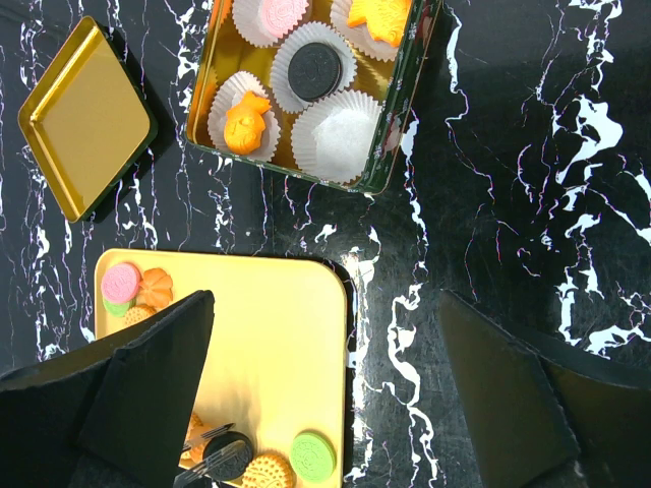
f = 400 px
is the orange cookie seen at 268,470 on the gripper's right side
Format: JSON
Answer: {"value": false}
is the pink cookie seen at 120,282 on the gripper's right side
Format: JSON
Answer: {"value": false}
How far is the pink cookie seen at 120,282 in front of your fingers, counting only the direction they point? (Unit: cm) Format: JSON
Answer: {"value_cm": 16.9}
